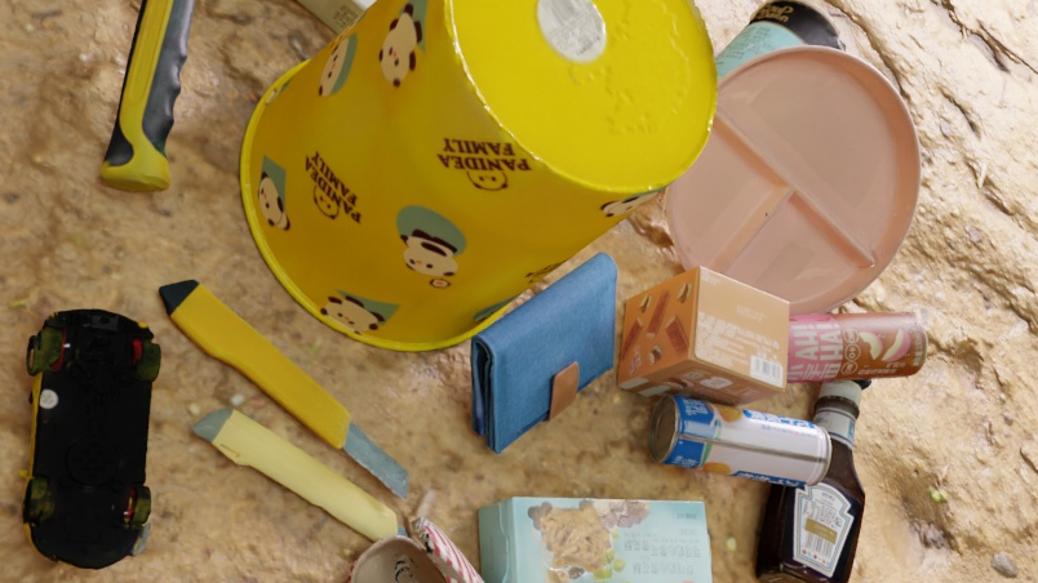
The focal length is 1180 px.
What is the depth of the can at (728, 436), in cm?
92.2
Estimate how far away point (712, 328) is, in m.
0.880
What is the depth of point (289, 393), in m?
0.759
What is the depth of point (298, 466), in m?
0.751
